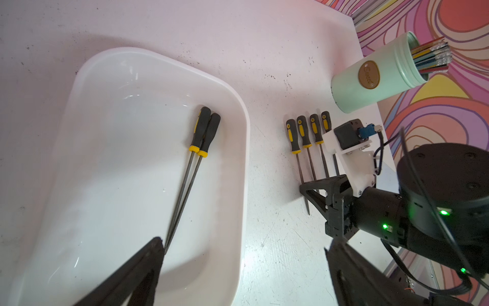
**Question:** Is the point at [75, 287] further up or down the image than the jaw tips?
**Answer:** down

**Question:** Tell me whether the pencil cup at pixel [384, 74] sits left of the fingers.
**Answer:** no

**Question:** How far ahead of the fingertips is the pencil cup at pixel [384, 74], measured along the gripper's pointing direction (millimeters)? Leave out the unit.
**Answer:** 318

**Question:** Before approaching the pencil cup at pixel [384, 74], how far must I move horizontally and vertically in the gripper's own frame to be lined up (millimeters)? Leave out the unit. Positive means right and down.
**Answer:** 287, -60

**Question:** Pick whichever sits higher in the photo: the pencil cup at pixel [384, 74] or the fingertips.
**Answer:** the pencil cup at pixel [384, 74]

